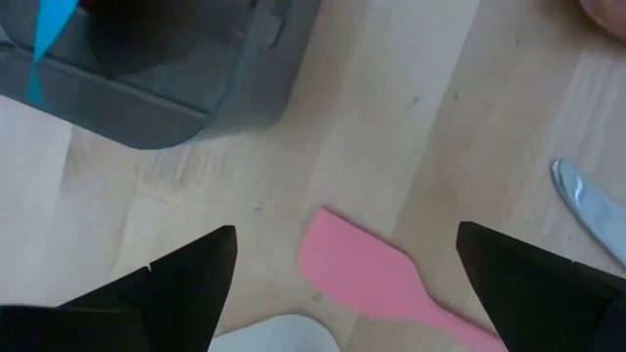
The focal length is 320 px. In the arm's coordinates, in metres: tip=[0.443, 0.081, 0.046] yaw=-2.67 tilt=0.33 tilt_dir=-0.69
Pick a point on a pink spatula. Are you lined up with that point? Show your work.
Pink spatula: at (362, 272)
Going straight down, the gripper lands at: (349, 214)
Error right in the image: about 0.006 m
Error up in the image: about -0.029 m
Image right, in the arm's axes = (cos(yaw), sin(yaw)) = (cos(-2.67), sin(-2.67)) = (-0.891, -0.454)
Image up, in the arm's axes = (-sin(yaw), cos(yaw)) = (0.454, -0.891)
Move = error right * image right + error up * image up = 0.006 * (-0.891, -0.454) + (-0.029) * (0.454, -0.891) = (-0.019, 0.023) m
Target = tip + move = (0.443, 0.081) + (-0.019, 0.023) = (0.424, 0.104) m
Length of the move = sqrt((-0.019)^2 + 0.023^2) = 0.030 m
Lined up (within 0.02 m)? 0.030 >= 0.02, so no
